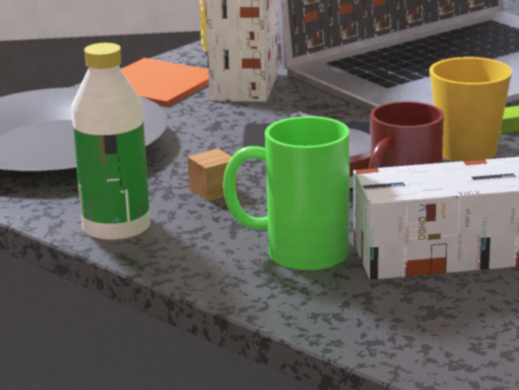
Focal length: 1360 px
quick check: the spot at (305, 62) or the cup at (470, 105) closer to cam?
The cup at (470, 105).
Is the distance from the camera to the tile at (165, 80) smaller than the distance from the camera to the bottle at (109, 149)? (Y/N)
N.
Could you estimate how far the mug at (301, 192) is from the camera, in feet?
3.6 feet.
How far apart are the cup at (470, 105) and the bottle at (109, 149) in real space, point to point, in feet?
1.2 feet.
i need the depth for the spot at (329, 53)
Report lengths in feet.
5.3 feet.
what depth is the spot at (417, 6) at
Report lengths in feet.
5.5 feet.
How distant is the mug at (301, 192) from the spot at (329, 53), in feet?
1.7 feet.
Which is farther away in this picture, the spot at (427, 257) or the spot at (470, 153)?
The spot at (470, 153).
